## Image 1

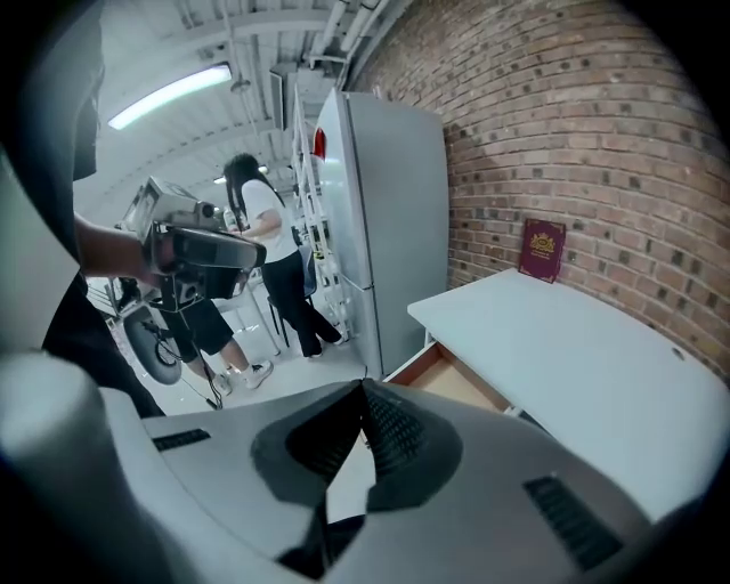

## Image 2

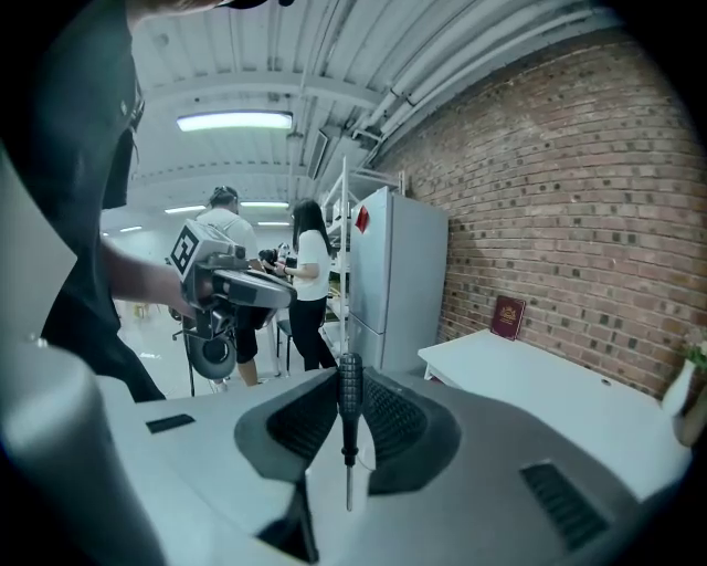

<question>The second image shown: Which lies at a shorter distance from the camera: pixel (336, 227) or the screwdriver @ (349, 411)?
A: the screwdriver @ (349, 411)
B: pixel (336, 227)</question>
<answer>A</answer>
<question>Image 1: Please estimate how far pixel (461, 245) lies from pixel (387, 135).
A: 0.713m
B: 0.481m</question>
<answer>A</answer>
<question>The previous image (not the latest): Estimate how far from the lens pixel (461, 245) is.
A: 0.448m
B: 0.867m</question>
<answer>B</answer>
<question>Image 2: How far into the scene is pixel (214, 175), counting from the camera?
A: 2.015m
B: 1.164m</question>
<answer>A</answer>
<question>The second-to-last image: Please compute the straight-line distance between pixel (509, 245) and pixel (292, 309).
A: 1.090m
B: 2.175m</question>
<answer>A</answer>
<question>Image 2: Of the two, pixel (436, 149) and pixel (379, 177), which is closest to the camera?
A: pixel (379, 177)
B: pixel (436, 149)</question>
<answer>B</answer>
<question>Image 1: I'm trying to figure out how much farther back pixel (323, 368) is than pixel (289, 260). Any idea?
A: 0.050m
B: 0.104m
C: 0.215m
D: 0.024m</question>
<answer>C</answer>
